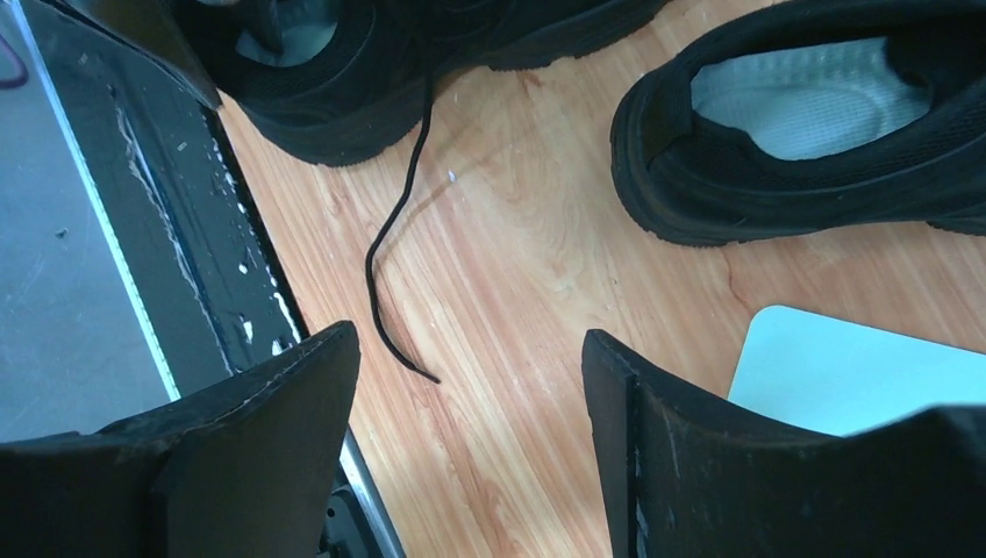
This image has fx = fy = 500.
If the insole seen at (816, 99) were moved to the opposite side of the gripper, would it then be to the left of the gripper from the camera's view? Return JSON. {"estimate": "yes"}
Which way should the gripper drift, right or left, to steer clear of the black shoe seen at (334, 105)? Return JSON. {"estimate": "right"}
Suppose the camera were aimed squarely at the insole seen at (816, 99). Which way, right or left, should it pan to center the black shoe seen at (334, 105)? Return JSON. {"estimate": "left"}
